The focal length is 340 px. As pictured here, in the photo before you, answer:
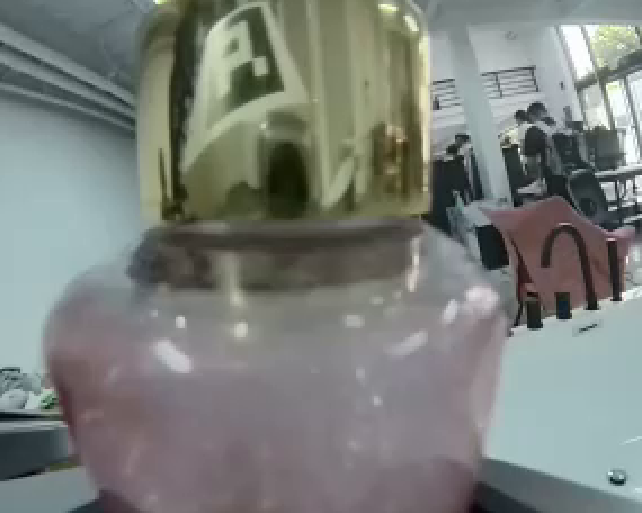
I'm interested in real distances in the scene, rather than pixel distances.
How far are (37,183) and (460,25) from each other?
13.886 ft

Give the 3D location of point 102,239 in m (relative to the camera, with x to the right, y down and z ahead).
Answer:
(-2.007, -0.174, 2.819)

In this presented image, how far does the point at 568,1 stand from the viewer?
113.26 inches

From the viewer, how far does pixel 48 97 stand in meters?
2.141

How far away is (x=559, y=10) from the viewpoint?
9.980ft

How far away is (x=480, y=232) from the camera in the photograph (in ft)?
9.781

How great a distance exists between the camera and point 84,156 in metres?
2.738

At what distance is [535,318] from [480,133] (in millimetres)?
3024

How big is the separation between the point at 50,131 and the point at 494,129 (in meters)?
4.204

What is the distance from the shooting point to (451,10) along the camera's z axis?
3.116 m

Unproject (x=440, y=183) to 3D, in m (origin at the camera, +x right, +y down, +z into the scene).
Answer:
(1.311, -0.815, 3.605)

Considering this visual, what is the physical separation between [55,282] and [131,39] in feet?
6.855

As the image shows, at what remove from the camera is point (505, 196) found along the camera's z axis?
3345 millimetres

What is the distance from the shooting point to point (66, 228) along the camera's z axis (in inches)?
93.29

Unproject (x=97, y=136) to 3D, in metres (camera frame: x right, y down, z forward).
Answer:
(-2.239, -1.239, 2.996)

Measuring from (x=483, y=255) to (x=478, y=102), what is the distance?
1.661m

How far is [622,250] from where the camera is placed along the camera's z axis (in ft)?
5.008
